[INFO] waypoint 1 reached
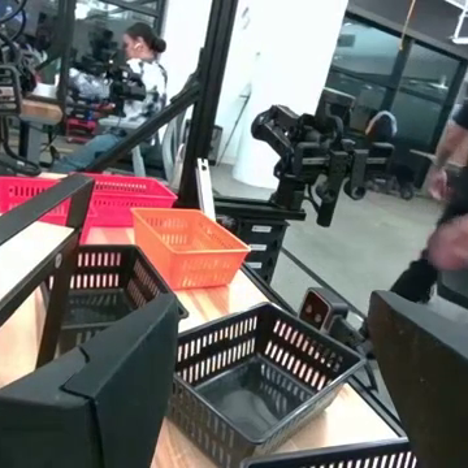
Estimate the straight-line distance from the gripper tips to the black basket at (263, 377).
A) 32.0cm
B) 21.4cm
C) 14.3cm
A

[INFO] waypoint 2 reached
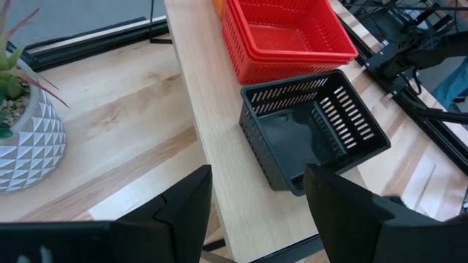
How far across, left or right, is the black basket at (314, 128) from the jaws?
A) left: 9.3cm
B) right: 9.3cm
B

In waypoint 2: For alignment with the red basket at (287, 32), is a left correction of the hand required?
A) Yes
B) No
B

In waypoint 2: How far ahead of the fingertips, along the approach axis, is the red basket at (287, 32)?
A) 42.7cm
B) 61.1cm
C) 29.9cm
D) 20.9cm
C

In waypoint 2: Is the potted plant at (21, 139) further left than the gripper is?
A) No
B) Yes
B

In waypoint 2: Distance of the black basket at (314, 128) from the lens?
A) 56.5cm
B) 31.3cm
B

